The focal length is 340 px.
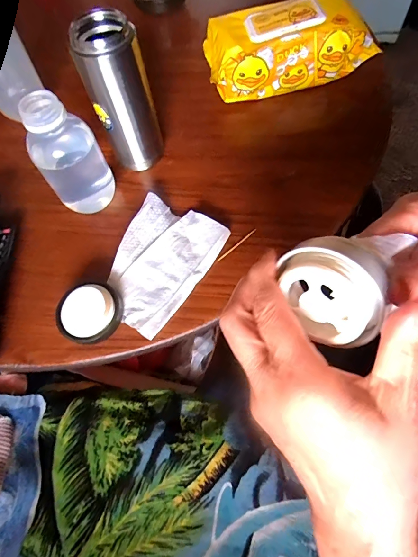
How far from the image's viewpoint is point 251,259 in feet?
1.18

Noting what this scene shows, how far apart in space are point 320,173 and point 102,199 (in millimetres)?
266

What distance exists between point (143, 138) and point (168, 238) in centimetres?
13.5

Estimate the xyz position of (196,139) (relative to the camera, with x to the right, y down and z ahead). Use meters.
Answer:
(-0.017, -0.188, 0.456)

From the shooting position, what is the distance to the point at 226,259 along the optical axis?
369 millimetres

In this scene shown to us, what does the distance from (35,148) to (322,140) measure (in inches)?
13.28

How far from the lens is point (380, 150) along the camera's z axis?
0.42m

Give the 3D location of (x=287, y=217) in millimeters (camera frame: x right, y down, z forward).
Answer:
(89, -69, 383)

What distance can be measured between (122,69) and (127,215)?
0.502 ft

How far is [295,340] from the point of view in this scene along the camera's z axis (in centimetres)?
17.7

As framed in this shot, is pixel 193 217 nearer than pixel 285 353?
No

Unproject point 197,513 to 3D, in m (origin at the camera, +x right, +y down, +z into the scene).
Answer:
(-0.017, 0.353, 0.504)

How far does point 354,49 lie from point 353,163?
0.16 meters

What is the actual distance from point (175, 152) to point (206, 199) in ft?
0.30

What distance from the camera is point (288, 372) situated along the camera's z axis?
172mm

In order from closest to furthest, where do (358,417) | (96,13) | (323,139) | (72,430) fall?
(358,417)
(96,13)
(323,139)
(72,430)

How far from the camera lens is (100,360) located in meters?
0.33

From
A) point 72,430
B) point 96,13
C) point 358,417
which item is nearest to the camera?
point 358,417

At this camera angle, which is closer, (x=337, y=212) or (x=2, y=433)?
(x=337, y=212)

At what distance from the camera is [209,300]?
0.35 meters

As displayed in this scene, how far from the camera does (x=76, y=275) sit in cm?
37.6

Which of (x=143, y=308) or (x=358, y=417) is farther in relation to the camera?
(x=143, y=308)

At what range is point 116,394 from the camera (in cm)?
58.8
